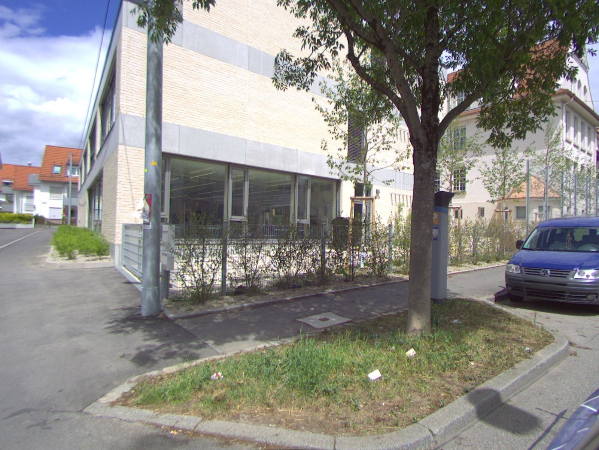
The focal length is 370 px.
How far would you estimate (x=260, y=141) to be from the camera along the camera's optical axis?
14715 millimetres

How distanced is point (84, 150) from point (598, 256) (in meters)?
33.9

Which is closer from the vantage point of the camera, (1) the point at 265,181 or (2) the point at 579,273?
(2) the point at 579,273

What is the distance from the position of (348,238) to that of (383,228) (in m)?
1.21

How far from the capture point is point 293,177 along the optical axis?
16409 millimetres

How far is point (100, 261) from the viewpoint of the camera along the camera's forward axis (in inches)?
435

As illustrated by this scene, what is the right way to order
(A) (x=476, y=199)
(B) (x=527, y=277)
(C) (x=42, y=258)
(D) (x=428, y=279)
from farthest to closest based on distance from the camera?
(A) (x=476, y=199) → (C) (x=42, y=258) → (B) (x=527, y=277) → (D) (x=428, y=279)

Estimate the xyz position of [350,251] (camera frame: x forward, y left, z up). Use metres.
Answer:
(8.08, -1.12, -0.56)

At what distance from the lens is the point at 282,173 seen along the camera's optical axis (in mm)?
16599

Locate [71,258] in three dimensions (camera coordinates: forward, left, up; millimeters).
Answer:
(11184, 6901, -962)

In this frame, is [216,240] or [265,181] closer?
[216,240]

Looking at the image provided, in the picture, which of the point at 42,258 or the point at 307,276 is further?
the point at 42,258

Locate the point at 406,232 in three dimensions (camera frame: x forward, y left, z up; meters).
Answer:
(9.86, -2.84, -0.18)

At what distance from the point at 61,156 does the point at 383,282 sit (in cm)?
5725

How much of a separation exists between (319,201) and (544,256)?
12566mm

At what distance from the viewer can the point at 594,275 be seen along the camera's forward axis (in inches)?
263

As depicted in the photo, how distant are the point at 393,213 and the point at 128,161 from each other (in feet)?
45.9

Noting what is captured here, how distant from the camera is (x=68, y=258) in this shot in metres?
11.3

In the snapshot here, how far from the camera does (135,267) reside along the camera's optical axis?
31.2 ft

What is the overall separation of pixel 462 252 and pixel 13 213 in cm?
6793

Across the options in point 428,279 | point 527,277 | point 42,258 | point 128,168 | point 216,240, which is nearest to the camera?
point 216,240

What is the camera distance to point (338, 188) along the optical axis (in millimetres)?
18034

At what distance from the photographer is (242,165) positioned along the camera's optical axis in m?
14.5
